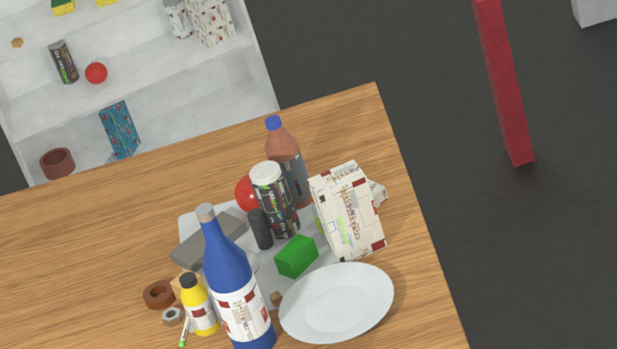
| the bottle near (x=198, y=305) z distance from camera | 2.65 metres. |
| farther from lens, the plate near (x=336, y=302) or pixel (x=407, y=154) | Pixel (x=407, y=154). |
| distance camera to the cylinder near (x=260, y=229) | 2.81 metres. |
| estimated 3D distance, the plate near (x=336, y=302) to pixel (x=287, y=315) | 0.09 metres. |
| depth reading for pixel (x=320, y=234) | 2.82 metres. |
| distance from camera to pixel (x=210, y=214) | 2.47 metres. |
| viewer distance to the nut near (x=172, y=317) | 2.73 metres. |
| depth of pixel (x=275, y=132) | 2.83 metres. |
